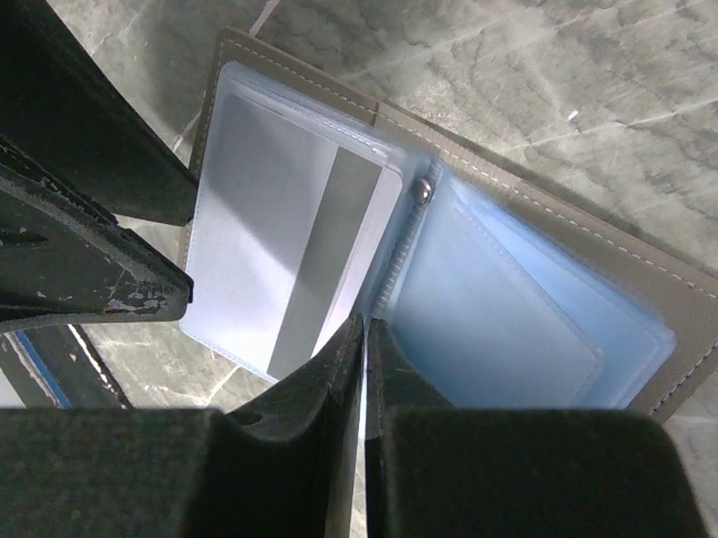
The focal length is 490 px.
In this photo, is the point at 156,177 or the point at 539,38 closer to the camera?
the point at 539,38

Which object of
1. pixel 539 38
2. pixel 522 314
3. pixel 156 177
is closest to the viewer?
pixel 539 38

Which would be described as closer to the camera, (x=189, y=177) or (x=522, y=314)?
(x=522, y=314)

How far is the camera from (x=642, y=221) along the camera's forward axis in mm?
107

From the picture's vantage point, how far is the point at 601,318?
4.59 inches

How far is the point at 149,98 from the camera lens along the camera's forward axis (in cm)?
18.1

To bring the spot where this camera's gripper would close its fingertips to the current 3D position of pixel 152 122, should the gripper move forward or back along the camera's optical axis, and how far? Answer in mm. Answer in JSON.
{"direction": "forward", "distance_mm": 36}

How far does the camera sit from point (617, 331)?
4.54 inches

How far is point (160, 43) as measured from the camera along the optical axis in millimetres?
169

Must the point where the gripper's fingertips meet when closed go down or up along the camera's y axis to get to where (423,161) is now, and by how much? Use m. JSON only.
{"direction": "up", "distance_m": 0.046}

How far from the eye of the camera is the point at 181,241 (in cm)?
19.6

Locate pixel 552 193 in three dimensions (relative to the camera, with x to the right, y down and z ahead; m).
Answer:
(0.047, -0.018, 0.116)

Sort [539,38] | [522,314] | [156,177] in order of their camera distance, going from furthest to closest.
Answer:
[156,177] → [522,314] → [539,38]

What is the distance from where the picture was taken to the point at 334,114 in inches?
5.37

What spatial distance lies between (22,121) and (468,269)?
12.4 cm

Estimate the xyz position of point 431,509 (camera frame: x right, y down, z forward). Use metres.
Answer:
(0.004, 0.015, 0.029)

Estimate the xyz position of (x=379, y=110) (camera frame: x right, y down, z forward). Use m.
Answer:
(0.006, -0.043, 0.133)

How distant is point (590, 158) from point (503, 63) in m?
0.030

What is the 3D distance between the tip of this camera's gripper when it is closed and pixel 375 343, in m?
0.031

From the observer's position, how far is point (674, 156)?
0.099m

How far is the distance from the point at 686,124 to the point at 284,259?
4.29 inches

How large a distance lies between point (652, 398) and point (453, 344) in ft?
0.170

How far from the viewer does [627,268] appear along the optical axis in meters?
0.111

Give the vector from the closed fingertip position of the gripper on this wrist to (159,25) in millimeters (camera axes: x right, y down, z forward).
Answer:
(-69, -101, 18)

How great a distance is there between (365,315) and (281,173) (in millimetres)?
49

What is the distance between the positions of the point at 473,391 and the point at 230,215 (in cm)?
9.1

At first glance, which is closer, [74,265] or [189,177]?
[74,265]
